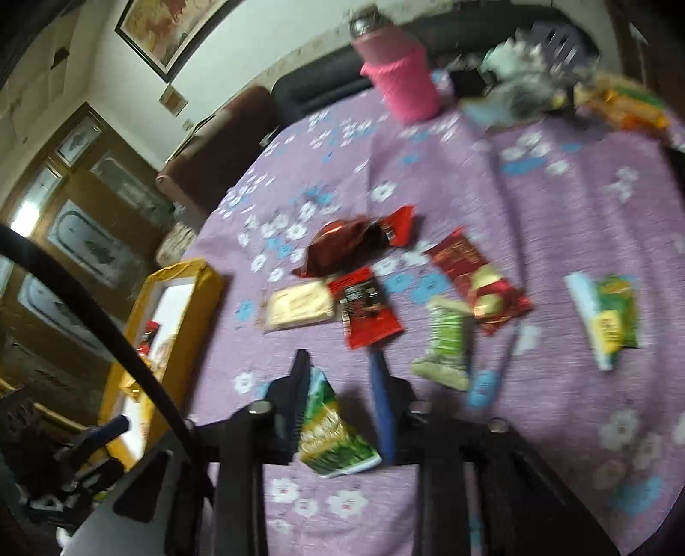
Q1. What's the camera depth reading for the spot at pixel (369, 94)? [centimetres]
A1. 43.1 cm.

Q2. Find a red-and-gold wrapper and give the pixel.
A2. (480, 282)

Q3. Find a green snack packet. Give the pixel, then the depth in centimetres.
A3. (332, 432), 12.9 cm

